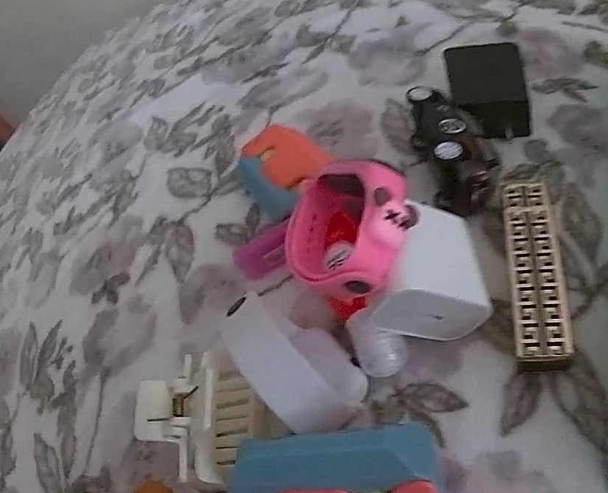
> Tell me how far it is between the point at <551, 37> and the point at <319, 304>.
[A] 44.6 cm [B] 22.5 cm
[B] 22.5 cm
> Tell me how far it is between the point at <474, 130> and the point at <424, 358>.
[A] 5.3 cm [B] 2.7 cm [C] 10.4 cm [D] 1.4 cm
[C] 10.4 cm
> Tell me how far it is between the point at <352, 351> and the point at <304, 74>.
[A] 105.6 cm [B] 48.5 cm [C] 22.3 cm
[C] 22.3 cm
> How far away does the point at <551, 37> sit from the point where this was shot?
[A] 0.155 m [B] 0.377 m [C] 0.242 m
[C] 0.242 m
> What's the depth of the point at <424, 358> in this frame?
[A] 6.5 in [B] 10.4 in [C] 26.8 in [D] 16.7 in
[A] 6.5 in
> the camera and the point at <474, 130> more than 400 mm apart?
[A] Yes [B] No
[B] No
